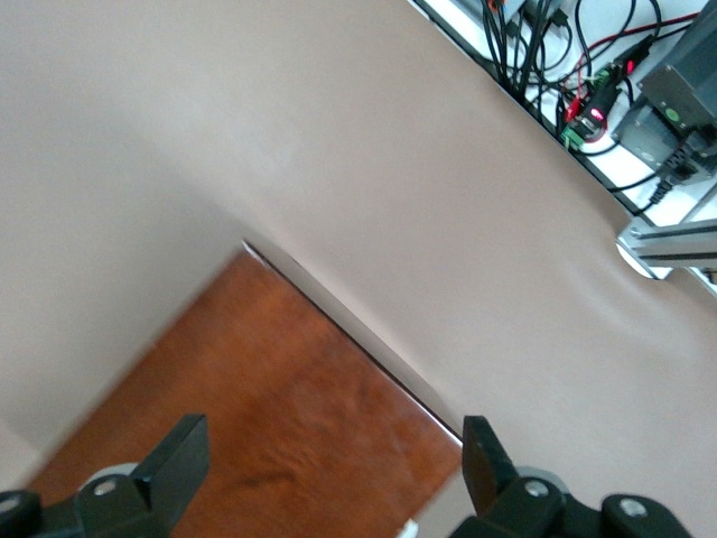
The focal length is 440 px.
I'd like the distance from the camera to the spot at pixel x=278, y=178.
22.1in, roughly.
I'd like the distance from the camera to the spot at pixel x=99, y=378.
22.0in, roughly.
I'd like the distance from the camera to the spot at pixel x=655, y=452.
22.5in, roughly.
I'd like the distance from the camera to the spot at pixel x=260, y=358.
13.8in, roughly.
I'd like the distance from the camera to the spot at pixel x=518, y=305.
22.4in, roughly.
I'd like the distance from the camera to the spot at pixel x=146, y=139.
22.0in, roughly.
